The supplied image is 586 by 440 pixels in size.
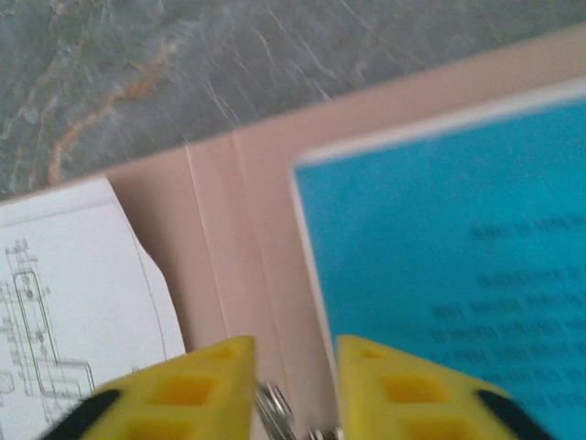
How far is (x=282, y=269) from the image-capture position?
11.9cm

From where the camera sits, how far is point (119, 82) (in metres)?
0.138

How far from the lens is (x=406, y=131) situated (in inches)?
3.89

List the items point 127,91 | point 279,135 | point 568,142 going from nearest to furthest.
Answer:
point 568,142
point 279,135
point 127,91

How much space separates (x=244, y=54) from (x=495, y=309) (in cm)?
10.7

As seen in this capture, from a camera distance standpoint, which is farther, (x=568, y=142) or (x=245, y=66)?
(x=245, y=66)

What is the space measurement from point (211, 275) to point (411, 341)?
7.1cm

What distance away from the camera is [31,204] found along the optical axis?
16.5 cm

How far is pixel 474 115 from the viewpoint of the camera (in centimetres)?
9.2

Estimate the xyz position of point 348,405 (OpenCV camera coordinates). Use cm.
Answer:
(1.1, 4.1, 7.7)

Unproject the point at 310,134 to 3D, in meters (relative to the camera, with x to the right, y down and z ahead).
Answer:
(0.004, -0.025, 0.111)

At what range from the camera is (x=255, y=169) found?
119mm

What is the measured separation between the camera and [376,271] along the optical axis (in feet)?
0.346

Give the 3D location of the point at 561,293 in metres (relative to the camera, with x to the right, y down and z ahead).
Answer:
(0.066, 0.019, 0.088)

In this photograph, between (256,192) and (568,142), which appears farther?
(256,192)

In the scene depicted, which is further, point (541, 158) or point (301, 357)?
point (301, 357)

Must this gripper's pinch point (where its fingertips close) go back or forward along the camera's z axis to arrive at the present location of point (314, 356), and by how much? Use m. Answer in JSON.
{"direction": "forward", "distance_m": 0.025}

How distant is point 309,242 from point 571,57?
0.082m

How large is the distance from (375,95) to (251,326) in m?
0.087

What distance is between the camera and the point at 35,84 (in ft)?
0.515

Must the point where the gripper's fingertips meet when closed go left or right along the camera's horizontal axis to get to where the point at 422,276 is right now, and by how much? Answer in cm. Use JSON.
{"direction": "right", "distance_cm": 3.5}

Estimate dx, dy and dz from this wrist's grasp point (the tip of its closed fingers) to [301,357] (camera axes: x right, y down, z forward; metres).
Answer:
(0.001, 0.012, 0.027)

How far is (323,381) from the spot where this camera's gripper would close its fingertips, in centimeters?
3.3

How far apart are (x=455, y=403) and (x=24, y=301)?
0.657ft

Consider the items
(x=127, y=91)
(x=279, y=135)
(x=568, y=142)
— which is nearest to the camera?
(x=568, y=142)

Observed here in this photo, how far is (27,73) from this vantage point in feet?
0.517

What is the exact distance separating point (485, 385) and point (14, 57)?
21.4 cm
